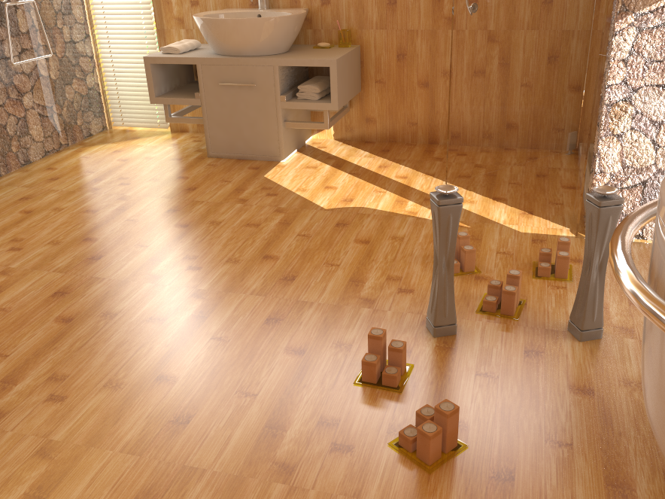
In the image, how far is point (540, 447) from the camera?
162 centimetres

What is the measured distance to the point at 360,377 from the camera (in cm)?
191

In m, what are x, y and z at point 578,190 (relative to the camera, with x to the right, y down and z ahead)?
(1.03, -0.25, 2.80)

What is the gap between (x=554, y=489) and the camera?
4.91 feet

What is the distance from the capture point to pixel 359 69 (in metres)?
3.92

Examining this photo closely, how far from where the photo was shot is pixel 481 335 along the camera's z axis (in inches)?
82.2

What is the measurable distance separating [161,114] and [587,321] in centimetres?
330

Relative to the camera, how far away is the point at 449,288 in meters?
2.04

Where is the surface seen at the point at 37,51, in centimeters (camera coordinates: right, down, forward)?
(-170, -114, 388)

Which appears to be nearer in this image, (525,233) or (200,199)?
(525,233)

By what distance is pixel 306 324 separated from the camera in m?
2.19

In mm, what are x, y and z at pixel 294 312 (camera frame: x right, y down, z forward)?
(-128, 214, 2259)

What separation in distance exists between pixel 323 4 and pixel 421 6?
57cm

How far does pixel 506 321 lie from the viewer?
2155mm

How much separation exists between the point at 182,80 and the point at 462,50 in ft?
6.17

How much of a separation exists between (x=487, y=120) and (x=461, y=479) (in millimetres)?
2155

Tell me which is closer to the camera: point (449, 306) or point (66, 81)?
point (449, 306)

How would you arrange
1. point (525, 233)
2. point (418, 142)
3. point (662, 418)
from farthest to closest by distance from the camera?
point (418, 142)
point (525, 233)
point (662, 418)

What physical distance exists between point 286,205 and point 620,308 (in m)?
1.58

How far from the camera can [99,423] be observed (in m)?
1.77

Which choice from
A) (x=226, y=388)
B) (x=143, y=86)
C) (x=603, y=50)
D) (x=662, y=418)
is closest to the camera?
(x=662, y=418)

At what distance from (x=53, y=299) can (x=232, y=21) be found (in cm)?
183
